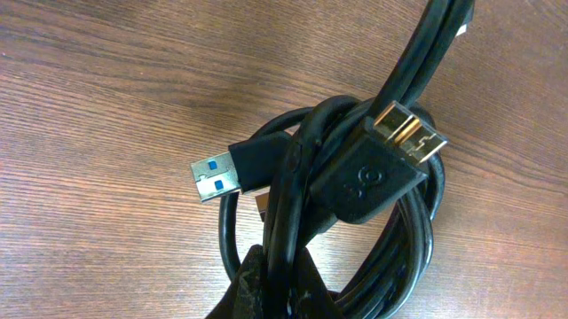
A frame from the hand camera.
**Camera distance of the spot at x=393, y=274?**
Depth: 105mm.

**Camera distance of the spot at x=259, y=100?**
Depth: 201mm.

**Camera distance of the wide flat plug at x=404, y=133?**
Depth: 81mm.

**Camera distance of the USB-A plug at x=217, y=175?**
Depth: 104mm.

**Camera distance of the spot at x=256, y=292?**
Depth: 65mm.

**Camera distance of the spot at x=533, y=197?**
Depth: 346mm.

